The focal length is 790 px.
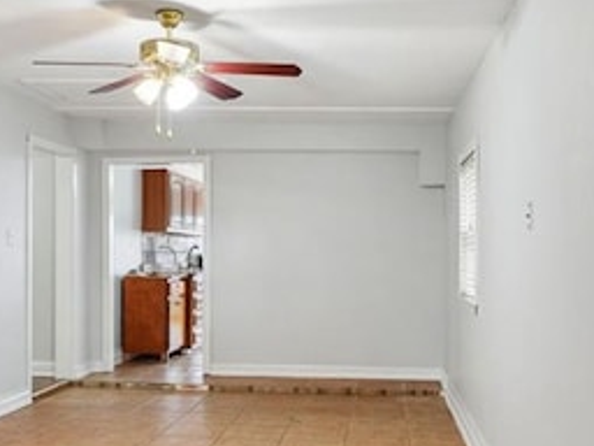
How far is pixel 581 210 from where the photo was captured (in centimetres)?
241

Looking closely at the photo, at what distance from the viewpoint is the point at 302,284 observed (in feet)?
24.3

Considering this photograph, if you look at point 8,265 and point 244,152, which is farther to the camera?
point 244,152

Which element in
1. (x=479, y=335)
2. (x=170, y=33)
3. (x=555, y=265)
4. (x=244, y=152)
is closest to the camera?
(x=555, y=265)

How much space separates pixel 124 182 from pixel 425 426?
435 cm

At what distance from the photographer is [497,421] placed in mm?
4016

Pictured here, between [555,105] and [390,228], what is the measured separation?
4618mm

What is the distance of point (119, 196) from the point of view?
817cm

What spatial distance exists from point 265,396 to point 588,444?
4.42m

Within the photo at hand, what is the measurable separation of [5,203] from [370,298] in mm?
3418

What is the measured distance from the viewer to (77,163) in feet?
23.1

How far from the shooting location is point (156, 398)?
20.7 ft

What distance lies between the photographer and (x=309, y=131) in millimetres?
7209

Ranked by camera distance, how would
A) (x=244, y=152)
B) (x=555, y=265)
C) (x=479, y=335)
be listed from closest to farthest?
(x=555, y=265) → (x=479, y=335) → (x=244, y=152)

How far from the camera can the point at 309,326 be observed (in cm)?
739

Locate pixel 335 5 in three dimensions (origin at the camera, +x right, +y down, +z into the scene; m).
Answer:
(0.17, -1.01, 3.74)

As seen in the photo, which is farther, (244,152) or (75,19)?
(244,152)

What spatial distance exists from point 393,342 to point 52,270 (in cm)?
328

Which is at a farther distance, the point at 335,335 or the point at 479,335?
the point at 335,335

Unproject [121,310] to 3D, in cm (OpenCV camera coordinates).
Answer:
(-183, 91, 805)

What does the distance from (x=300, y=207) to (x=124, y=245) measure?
206cm

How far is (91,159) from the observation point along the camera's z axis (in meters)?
7.29

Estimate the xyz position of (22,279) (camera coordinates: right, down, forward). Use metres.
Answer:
(-2.07, 0.43, 5.77)
